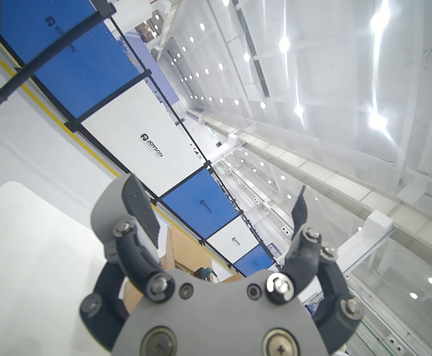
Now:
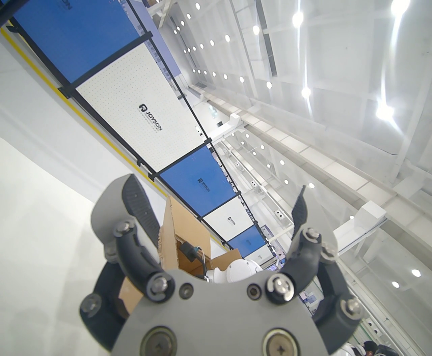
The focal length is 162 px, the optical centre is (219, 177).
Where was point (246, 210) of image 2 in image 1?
[250, 229]
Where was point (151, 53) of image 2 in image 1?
[150, 88]
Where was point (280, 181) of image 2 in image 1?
[283, 196]
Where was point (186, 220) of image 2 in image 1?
[187, 247]
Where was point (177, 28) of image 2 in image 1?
[174, 60]
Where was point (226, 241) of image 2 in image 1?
[232, 263]
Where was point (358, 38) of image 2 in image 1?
[344, 56]
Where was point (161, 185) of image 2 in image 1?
[163, 209]
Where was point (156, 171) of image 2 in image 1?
[158, 195]
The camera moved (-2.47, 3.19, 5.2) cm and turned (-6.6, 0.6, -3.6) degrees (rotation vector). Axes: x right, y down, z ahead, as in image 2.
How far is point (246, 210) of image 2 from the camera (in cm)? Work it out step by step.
Match in image 1: (250, 229)
Lens distortion: small
Without the rotation = (250, 229) rotated by (6.6, -0.6, 3.6) degrees = (245, 211)
Disparity in x = 245 - 246 = -1 px, too small to triangulate
Depth by eye ≈ 395.4 cm
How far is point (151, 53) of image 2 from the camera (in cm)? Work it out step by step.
Match in image 1: (150, 88)
Lens distortion: too large to triangulate
Depth by eye ≈ 185.2 cm
